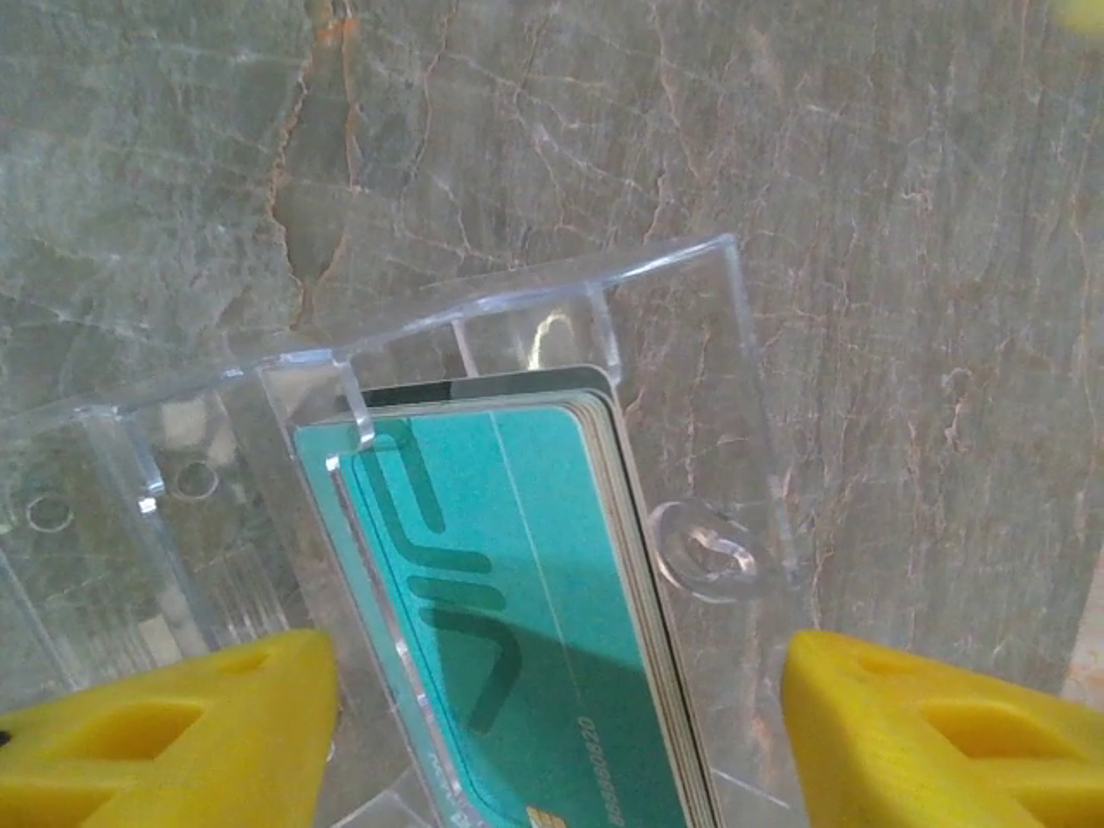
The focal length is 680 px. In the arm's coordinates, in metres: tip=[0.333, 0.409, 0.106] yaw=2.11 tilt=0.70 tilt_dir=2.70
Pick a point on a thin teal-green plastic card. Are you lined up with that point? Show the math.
Thin teal-green plastic card: at (518, 604)
Spot straight below the gripper: (561, 662)
Offset right in the image ~ -0.006 m
Offset up in the image ~ 0.008 m
Image right, in the arm's axes = (cos(yaw), sin(yaw)) = (cos(2.11), sin(2.11)) = (-0.513, 0.858)
Image up, in the arm's axes = (-sin(yaw), cos(yaw)) = (-0.858, -0.513)
Move = offset right * image right + offset up * image up = -0.006 * (-0.513, 0.858) + 0.008 * (-0.858, -0.513) = (-0.004, -0.009) m
Goal = tip + move = (0.333, 0.409) + (-0.004, -0.009) = (0.329, 0.400) m
Distance to move = sqrt((-0.004)**2 + (-0.009)**2) = 0.010 m
Lined up (within 0.02 m)? 0.010 < 0.02, so yes
